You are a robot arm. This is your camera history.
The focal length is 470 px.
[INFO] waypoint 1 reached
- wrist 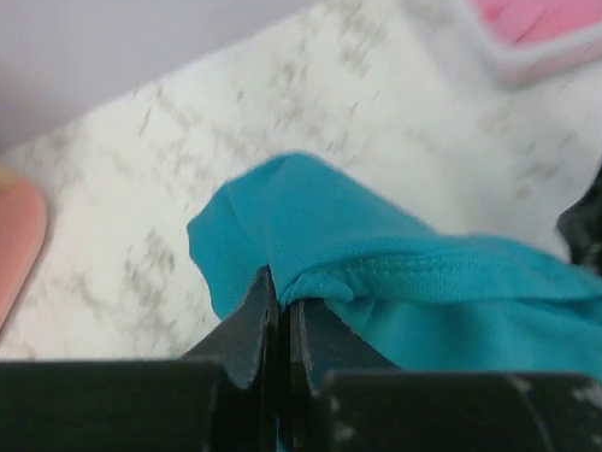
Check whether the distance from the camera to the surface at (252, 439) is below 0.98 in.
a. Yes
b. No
b.

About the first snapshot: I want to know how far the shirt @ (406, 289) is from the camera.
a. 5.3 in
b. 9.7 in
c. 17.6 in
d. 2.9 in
a.

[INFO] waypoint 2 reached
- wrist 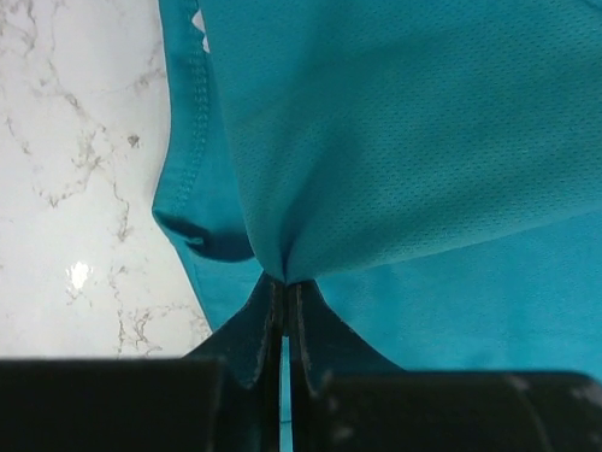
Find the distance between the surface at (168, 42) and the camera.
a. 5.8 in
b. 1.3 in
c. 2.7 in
a.

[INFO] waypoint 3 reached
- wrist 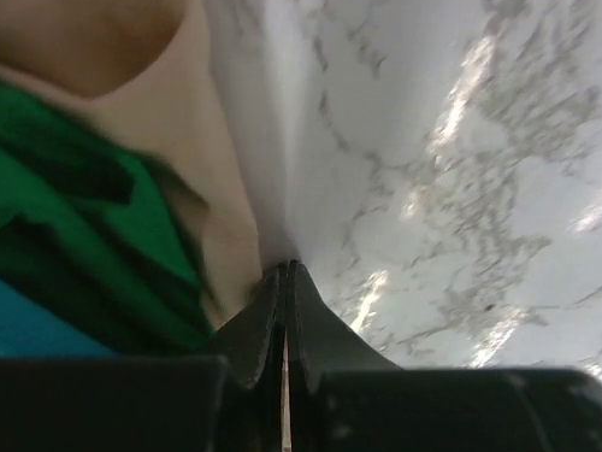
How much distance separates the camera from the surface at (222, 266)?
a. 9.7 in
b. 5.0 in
b.

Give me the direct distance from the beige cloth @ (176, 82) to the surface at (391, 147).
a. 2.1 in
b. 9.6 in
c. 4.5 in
a.

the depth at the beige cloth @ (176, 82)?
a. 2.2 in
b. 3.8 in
b.

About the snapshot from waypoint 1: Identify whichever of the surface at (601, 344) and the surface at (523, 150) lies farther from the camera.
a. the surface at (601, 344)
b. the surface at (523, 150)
b.

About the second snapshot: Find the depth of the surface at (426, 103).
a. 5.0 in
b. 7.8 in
a.

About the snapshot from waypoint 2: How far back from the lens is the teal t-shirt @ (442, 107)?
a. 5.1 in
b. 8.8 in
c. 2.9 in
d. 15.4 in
a.

